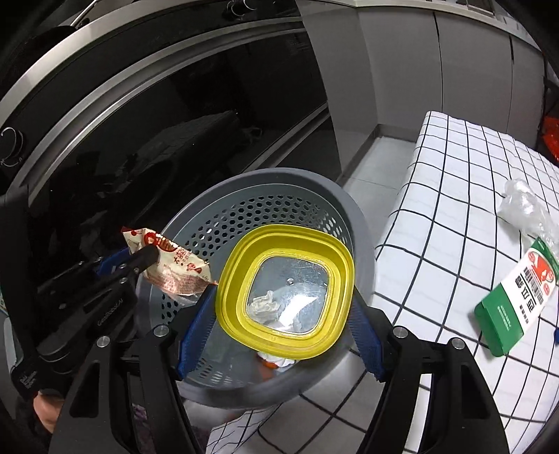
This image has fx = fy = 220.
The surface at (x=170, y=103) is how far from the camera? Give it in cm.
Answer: It's roughly 25.4 cm from the lens.
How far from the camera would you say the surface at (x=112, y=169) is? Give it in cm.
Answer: Somewhere near 22.7 cm.
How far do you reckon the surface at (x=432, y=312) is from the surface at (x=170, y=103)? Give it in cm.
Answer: My estimate is 41.2 cm.
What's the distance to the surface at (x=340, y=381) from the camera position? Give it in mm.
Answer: Roughly 121 mm from the viewpoint.
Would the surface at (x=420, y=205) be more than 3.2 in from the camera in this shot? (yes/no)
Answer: yes
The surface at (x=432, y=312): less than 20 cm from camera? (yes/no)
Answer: yes
